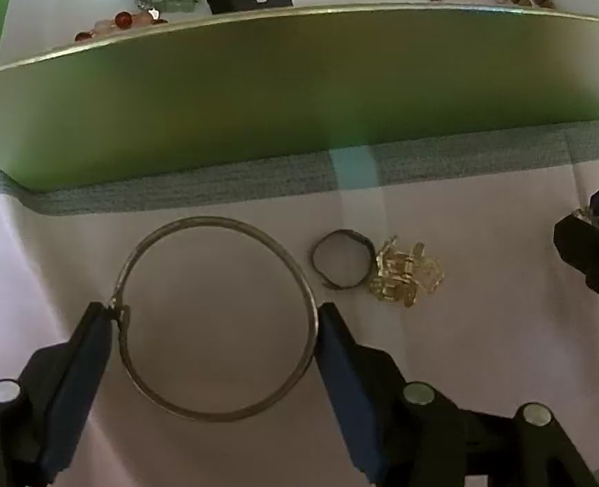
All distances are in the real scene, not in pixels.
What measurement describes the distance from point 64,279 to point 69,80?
7.1cm

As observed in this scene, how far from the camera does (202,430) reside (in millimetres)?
124

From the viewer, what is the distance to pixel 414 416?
0.074m

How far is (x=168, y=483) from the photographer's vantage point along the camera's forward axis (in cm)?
11.8

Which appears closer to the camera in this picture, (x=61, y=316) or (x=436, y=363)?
(x=61, y=316)

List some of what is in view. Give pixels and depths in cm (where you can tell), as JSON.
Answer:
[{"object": "bangle", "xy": [215, 316]}, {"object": "green box", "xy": [280, 94], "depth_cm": 11.0}]

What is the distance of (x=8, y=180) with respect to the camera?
0.123m

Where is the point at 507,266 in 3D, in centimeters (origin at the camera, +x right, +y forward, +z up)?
(8.0, 15.0, -1.0)

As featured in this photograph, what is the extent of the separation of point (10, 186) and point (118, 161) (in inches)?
1.70

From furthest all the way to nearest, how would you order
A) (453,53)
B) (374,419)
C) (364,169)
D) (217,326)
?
(364,169) > (217,326) > (453,53) > (374,419)

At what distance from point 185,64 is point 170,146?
0.135ft

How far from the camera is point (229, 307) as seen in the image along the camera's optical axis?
133mm

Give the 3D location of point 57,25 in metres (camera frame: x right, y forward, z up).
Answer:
(-0.107, 0.152, 0.099)

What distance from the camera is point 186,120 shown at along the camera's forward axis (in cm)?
11.2

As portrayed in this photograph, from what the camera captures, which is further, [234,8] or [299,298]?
[299,298]

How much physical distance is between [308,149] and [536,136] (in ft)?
0.350

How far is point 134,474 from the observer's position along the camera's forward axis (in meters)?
0.116

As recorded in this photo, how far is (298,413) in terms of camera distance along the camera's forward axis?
0.130 meters
